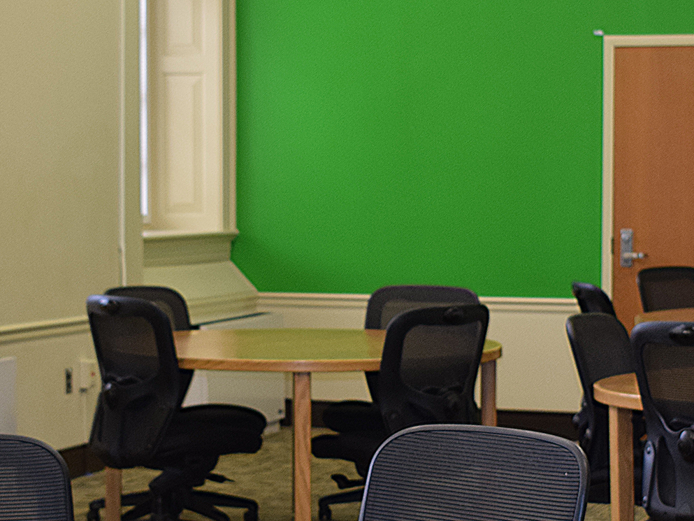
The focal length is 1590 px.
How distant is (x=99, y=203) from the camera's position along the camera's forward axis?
7905 millimetres

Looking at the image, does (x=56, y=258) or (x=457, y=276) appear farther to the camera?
(x=457, y=276)

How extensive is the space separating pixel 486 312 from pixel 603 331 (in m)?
0.62

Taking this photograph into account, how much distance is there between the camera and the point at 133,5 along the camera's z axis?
8154mm

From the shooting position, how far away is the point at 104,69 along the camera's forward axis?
794cm

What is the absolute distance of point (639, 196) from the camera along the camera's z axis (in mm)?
8727

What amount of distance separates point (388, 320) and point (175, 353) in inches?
59.4

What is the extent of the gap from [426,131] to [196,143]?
1384 mm

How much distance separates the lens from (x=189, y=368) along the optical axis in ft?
18.4

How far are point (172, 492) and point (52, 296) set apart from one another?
5.94 ft

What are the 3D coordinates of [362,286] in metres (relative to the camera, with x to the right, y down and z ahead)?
(0.09, 0.15, 9.33)

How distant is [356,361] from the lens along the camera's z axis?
5.54m

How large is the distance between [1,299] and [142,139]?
214 cm

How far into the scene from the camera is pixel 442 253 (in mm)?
9140

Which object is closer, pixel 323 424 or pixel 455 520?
pixel 455 520

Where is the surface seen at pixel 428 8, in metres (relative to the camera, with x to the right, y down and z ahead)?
(0.46, -1.42, 9.11)

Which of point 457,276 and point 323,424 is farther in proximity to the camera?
point 457,276

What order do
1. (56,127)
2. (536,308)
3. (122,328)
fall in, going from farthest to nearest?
(536,308)
(56,127)
(122,328)

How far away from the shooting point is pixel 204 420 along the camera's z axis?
232 inches

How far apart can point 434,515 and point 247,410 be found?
3.38 m

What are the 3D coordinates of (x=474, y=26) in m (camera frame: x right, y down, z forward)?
(0.72, -1.31, 9.03)

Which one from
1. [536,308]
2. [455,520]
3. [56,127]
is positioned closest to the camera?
[455,520]

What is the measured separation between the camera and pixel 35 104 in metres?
7.36
